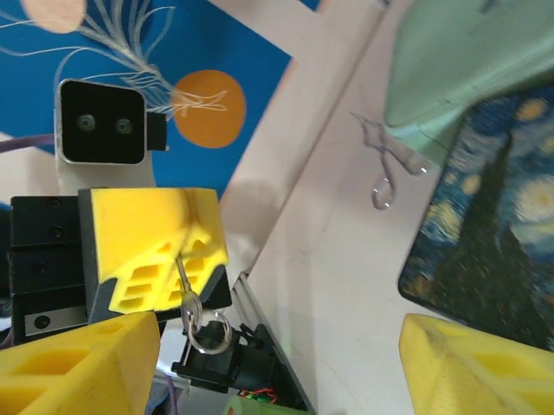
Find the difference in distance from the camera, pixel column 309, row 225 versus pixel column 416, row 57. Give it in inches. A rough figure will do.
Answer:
about 10 inches
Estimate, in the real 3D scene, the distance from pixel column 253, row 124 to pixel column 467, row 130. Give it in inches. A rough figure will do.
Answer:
about 21 inches
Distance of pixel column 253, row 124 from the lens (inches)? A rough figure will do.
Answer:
about 30 inches
